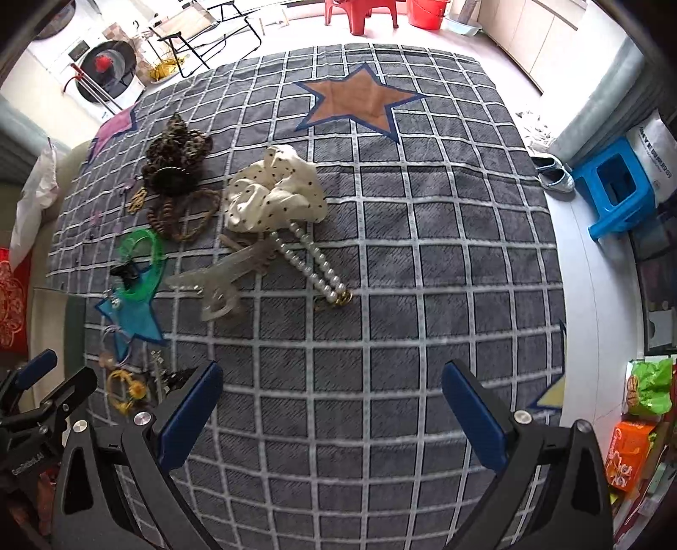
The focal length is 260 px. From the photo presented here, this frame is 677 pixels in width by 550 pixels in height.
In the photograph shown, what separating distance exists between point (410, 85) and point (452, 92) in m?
0.056

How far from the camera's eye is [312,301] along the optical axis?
201 mm

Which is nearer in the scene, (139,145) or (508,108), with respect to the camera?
(508,108)

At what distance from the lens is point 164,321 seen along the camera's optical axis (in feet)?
0.694

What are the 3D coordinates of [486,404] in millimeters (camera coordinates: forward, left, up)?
(71, -53, -39)

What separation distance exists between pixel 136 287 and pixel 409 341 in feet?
0.899

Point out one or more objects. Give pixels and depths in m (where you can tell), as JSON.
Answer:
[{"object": "red cushion", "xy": [13, 301]}, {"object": "blue stool", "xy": [618, 186]}, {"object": "pearl clip", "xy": [313, 262], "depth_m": 0.207}]

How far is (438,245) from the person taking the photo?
0.649 feet

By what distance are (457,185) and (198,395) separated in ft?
0.807

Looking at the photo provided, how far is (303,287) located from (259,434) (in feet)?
0.420

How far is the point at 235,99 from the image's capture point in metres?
0.260

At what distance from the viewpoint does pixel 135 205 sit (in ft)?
0.801

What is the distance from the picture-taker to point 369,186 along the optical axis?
0.705ft

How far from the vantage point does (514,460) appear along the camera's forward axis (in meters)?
0.046

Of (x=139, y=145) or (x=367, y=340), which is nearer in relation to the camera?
(x=367, y=340)

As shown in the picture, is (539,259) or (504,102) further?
(504,102)

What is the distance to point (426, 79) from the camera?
0.238 meters

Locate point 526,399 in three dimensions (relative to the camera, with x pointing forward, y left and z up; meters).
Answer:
(0.166, -0.171, -0.097)
